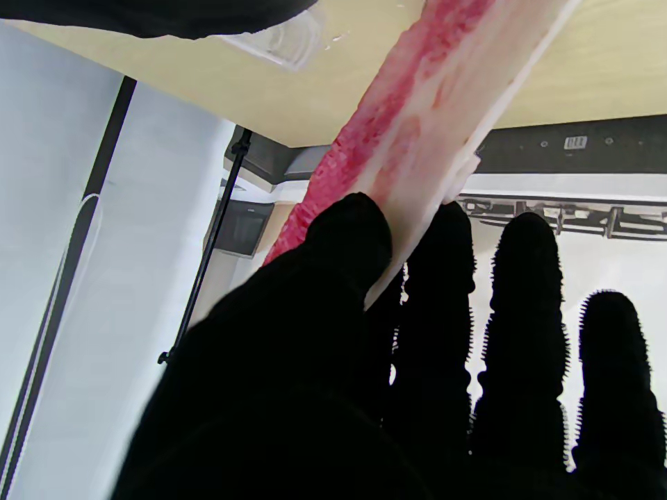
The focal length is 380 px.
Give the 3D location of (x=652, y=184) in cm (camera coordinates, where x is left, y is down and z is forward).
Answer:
(-34.6, -7.2, 36.6)

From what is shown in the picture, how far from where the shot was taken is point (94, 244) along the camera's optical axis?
113.7 cm

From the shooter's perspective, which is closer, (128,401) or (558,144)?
(558,144)

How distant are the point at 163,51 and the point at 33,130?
2.050 ft

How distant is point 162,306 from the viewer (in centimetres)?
127.9

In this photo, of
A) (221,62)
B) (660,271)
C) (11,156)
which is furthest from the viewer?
(11,156)

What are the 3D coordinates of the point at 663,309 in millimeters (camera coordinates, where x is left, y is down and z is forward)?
(-332, 60, 337)

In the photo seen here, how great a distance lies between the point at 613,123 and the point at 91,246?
1228mm

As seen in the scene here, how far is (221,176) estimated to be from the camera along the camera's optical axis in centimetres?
133.3

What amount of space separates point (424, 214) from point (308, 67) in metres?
0.457

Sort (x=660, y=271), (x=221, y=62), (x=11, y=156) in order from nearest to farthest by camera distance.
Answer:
(x=660, y=271) → (x=221, y=62) → (x=11, y=156)

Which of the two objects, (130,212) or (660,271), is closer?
(660,271)

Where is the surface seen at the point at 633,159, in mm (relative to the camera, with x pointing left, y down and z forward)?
(-340, -103, 386)

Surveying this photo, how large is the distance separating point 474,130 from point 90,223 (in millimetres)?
1236

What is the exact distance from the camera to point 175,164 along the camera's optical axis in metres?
1.238

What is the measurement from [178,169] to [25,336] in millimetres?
582

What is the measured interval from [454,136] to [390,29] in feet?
1.049

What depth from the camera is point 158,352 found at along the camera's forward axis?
129.0cm

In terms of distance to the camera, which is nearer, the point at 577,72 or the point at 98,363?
the point at 577,72

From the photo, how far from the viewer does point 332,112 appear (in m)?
0.652

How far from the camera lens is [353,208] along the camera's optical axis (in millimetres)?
95

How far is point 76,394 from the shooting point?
1148 mm

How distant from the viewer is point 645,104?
1.183 ft
